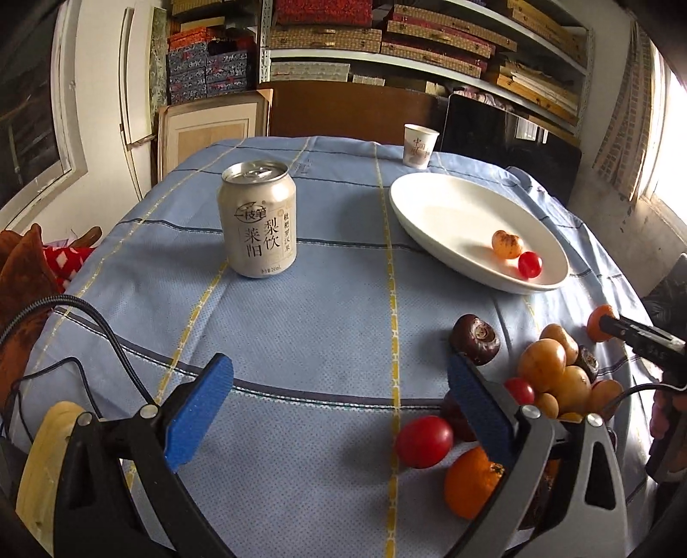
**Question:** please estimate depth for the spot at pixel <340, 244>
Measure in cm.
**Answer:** ~27.5 cm

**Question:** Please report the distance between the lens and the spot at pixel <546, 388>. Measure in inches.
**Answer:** ~5.5 in

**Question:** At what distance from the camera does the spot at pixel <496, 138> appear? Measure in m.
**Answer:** ~1.026 m

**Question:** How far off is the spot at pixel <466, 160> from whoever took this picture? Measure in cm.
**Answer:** ~56.6 cm

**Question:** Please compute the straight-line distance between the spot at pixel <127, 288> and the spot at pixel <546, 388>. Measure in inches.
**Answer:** ~14.7 in

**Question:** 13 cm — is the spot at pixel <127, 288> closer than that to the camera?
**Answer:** no

